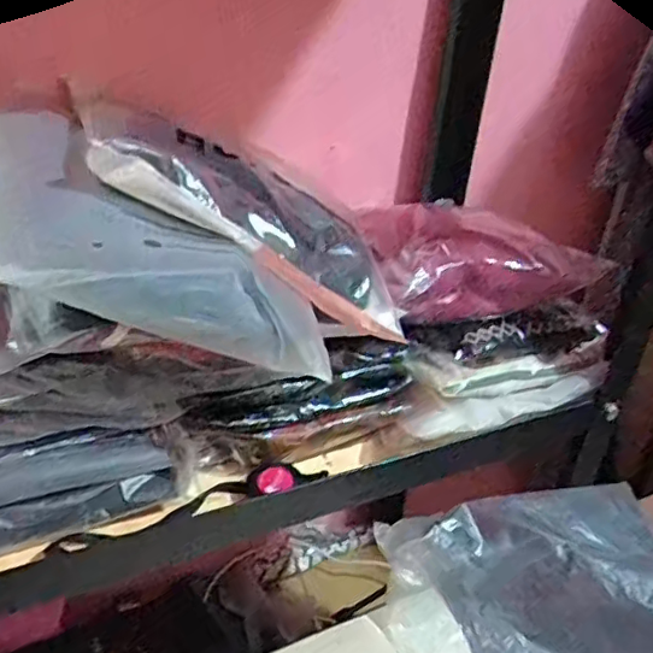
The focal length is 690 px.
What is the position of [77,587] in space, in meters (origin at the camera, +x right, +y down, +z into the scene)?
(-0.399, 0.418, 1.113)

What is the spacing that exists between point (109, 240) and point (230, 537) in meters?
0.87

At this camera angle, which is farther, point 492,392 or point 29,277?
point 492,392

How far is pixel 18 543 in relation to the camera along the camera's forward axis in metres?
0.58

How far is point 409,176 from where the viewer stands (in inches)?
38.70

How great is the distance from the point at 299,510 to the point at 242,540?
116mm

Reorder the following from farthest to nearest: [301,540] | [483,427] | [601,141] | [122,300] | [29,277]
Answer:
[301,540]
[601,141]
[483,427]
[122,300]
[29,277]

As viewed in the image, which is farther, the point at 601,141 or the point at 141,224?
the point at 601,141

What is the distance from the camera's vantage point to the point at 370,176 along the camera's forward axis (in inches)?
38.46

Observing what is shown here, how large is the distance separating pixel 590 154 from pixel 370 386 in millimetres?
549

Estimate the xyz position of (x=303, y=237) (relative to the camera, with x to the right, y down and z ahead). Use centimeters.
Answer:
(-2.1, -7.8, 60.9)

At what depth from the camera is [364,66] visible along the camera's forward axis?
909 millimetres

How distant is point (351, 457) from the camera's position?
2.374 ft

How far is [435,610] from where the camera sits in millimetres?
753

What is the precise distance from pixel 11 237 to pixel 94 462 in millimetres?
235

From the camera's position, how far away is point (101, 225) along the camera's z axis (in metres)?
0.51

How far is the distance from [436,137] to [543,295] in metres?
0.31

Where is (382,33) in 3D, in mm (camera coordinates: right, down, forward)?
(71, -372, 881)

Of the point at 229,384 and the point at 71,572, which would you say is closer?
the point at 229,384

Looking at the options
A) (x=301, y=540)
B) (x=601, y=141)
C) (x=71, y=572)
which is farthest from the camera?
(x=301, y=540)

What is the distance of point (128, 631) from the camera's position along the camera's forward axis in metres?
1.12

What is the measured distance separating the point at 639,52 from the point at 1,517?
94.6 cm

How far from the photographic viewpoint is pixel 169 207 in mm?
538
